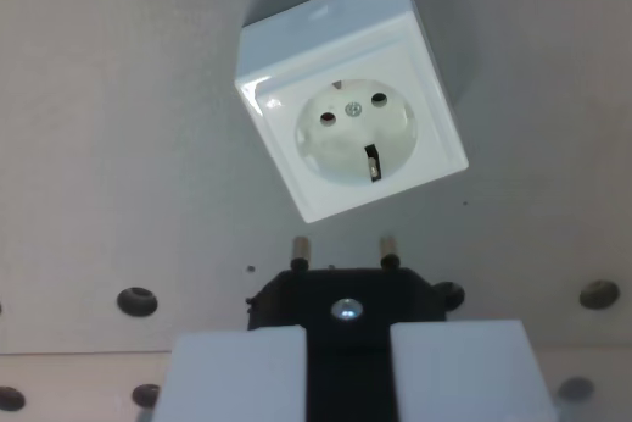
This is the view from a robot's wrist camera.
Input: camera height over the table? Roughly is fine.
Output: 26 cm
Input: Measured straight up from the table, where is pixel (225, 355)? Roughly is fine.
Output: 18 cm
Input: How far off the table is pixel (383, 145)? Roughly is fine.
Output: 4 cm
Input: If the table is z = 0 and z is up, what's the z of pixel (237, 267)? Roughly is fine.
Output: 0 cm
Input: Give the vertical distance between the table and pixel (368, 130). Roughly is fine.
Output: 3 cm
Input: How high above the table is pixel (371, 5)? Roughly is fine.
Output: 3 cm
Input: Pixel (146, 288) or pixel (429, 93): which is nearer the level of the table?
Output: pixel (146, 288)
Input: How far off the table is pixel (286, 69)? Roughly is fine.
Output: 5 cm
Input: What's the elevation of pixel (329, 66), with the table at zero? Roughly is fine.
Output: 5 cm
